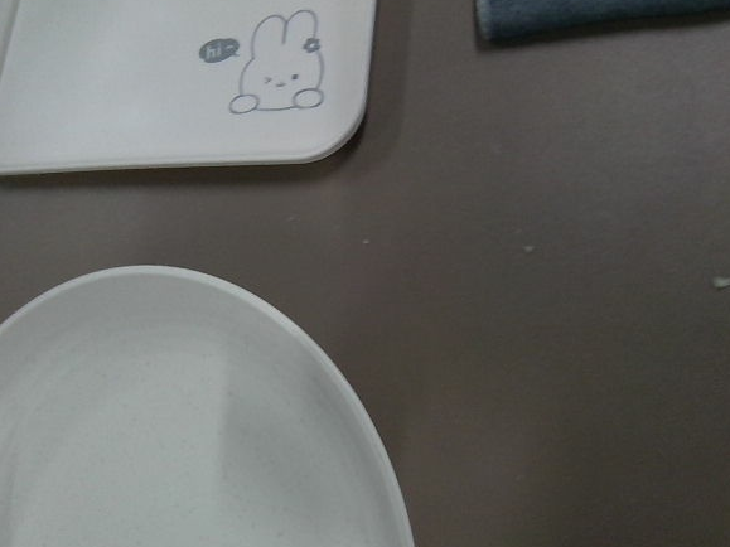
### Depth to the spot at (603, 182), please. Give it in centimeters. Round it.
26

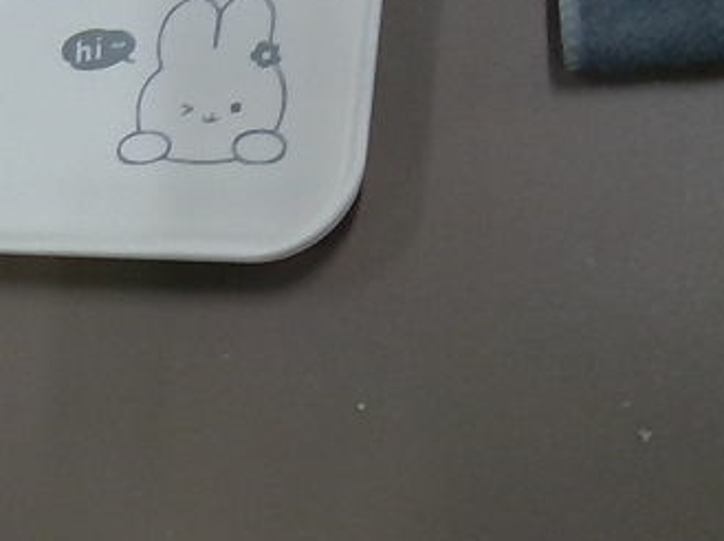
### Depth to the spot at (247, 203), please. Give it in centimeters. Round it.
32

